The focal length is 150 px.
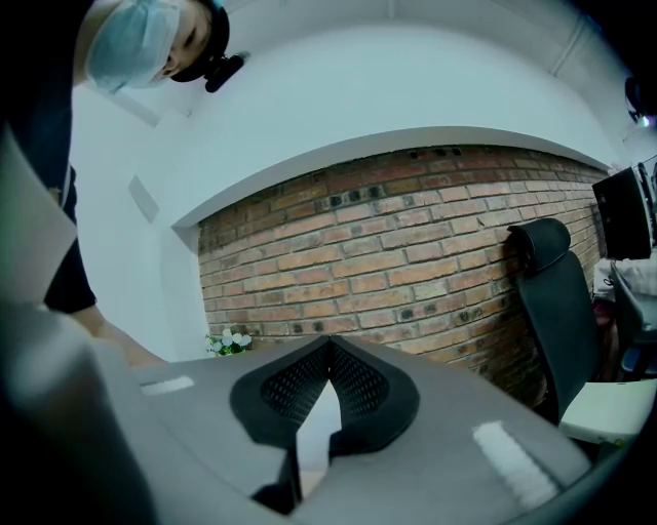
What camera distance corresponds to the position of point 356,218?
1.643ft

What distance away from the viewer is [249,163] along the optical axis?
0.43 metres

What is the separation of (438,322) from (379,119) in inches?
25.55

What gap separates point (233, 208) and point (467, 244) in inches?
36.80

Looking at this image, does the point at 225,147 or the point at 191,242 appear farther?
the point at 191,242

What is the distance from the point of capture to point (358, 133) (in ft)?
1.19

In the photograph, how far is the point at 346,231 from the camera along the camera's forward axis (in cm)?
50.5

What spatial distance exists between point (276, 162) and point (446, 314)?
70.8 cm

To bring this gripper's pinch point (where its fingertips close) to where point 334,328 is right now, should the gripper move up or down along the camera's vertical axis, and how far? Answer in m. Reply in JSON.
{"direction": "down", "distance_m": 0.173}

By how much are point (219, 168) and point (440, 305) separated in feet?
3.00

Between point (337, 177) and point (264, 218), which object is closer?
point (337, 177)

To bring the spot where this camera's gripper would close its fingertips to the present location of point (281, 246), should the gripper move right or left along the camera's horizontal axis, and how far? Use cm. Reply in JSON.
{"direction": "left", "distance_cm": 17.5}

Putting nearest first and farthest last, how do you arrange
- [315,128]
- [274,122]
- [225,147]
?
[315,128], [274,122], [225,147]

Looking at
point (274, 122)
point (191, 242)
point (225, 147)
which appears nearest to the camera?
point (274, 122)

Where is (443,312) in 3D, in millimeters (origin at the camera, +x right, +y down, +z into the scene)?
(358, 164, 416)

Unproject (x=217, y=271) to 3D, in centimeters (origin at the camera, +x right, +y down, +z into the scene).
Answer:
(-52.4, 4.8, 62.0)

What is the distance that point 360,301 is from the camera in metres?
0.48

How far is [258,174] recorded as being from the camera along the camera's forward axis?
43.5cm

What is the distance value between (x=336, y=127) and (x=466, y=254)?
1.868ft

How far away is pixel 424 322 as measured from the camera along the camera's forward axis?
429mm

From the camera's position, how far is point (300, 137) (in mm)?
397

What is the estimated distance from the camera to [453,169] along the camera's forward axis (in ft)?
1.42

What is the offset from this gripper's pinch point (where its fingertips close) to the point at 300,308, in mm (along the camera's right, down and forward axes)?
(-101, 112, 414)

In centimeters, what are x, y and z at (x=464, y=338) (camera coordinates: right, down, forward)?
(44.5, 26.2, 39.1)

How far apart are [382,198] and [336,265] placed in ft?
0.90

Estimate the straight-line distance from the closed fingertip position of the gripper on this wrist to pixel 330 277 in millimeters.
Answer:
400

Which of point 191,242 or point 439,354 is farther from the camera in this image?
point 191,242
